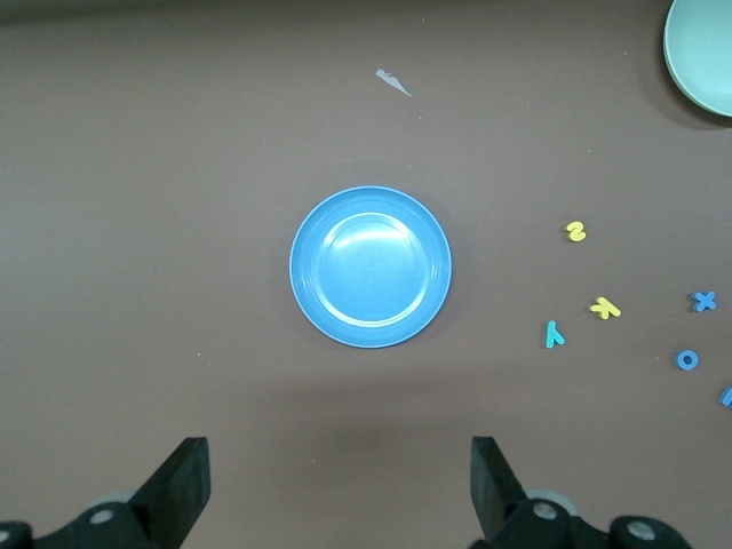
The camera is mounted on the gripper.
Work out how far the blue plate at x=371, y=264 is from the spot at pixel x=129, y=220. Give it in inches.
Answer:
12.7 in
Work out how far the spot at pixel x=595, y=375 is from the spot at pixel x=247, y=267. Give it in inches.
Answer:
18.3 in
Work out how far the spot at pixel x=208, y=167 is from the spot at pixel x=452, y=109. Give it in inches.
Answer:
12.7 in
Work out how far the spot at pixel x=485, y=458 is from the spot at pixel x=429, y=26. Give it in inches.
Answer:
22.5 in
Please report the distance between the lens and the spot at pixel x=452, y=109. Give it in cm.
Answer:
56.1 cm
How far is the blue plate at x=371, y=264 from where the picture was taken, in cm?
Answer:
55.6 cm
